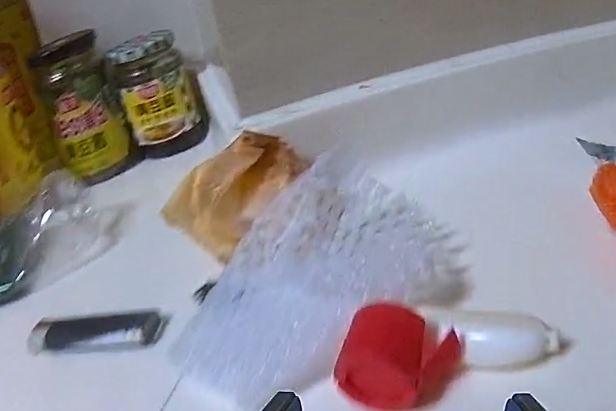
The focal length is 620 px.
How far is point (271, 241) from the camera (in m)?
0.285
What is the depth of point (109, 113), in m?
0.474
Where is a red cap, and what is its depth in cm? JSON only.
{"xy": [391, 364], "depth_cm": 22.1}
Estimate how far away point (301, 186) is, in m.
0.304
